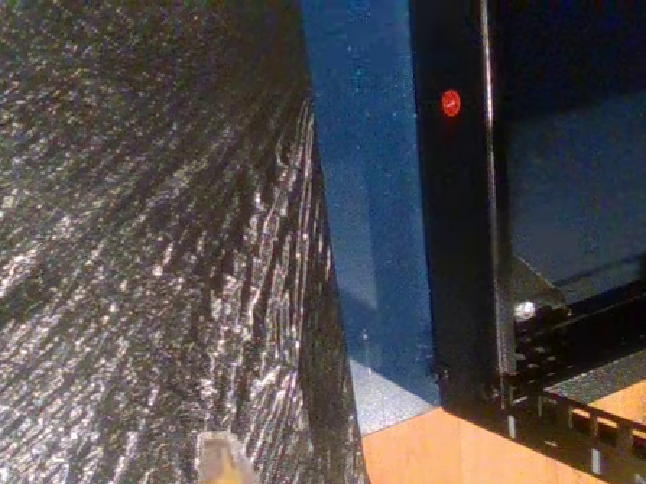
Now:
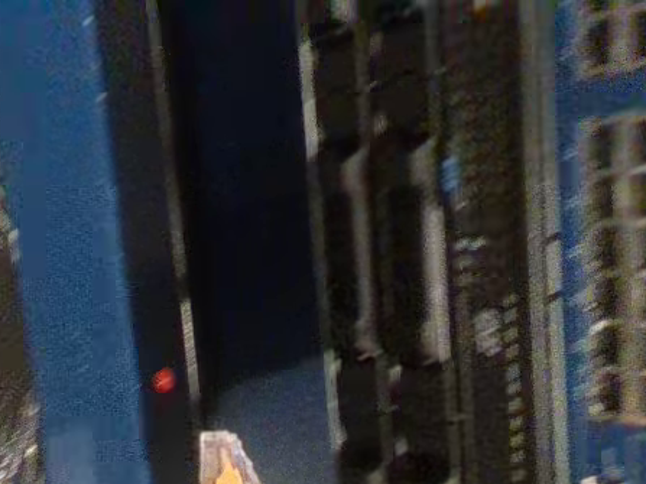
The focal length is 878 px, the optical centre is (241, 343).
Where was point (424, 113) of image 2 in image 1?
out of view
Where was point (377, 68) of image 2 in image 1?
out of view
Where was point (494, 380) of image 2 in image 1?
out of view
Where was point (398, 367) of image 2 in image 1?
out of view
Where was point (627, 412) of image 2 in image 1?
out of view
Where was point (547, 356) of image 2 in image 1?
out of view
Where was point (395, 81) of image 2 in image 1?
out of view
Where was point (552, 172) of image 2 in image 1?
out of view
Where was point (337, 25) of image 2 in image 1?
out of view
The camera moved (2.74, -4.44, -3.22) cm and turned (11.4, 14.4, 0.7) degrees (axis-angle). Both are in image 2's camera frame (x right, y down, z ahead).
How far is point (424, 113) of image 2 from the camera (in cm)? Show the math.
In image 1: out of view, so can't triangulate
Depth: about 27.8 cm
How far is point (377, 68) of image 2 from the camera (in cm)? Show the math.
In image 1: out of view, so can't triangulate
Depth: about 28.9 cm
